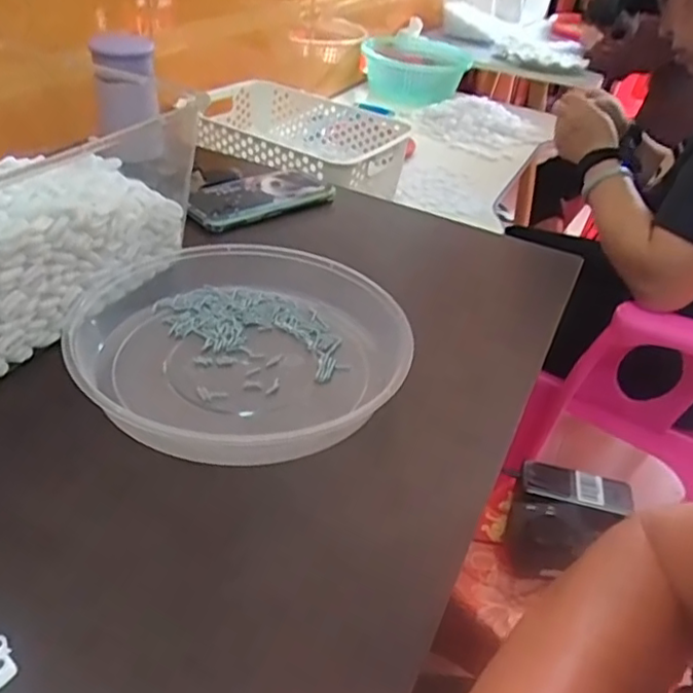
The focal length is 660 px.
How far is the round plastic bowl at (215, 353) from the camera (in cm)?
48.1
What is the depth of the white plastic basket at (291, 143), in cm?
96.0
